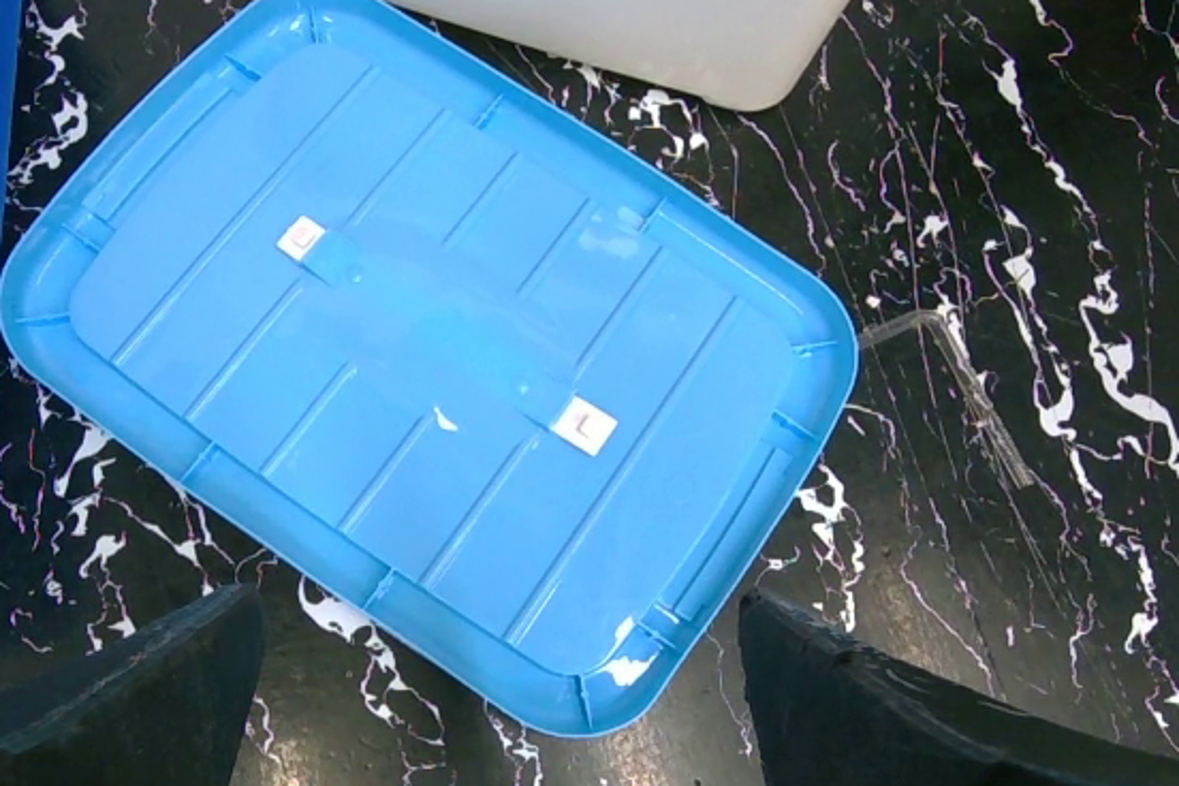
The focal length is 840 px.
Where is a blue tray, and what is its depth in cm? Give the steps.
Location: (520, 398)
Opposite edges: (123, 124), (752, 558)
Size in the image = √((752 − 123)² + (558 − 124)²) = 764 px
Actual size ≈ 34.1 cm
Distance from the camera = focal length × actual size / size in the image = 840 × 34.1 / 764 = 37.5 cm
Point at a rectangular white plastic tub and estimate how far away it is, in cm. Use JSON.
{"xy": [733, 41], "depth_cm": 37.2}
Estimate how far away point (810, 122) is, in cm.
42.0
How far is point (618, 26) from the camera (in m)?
0.382
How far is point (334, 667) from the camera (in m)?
0.344
